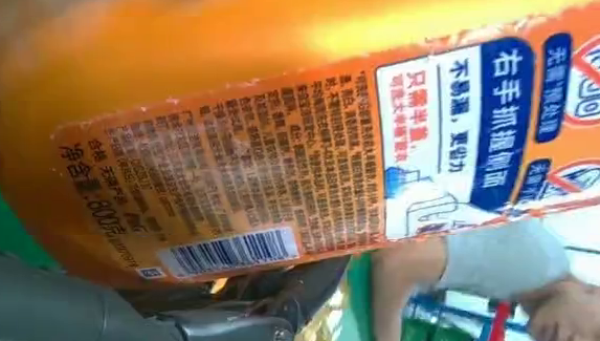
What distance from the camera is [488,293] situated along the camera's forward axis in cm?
82.1

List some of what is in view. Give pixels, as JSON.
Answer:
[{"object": "orange bottle", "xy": [270, 107]}]

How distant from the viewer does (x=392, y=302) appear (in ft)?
2.61

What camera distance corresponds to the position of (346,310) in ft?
2.42

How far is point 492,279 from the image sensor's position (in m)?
0.80

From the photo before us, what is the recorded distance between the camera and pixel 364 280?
79.5 centimetres

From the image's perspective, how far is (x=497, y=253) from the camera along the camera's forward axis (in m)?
0.78
